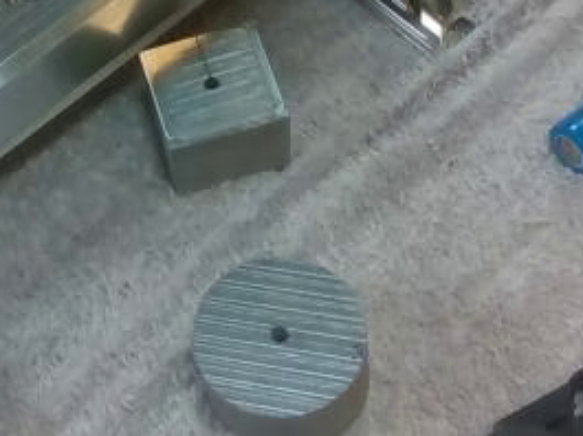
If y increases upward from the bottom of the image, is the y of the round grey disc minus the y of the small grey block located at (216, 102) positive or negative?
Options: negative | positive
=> negative
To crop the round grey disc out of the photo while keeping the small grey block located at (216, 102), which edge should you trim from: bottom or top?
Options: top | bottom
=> bottom
